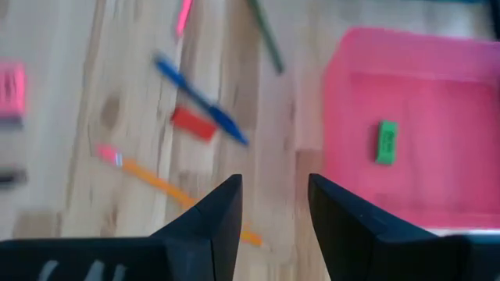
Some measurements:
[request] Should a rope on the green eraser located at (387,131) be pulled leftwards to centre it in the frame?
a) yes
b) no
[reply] a
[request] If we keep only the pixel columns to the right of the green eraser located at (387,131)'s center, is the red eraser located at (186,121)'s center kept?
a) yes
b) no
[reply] b
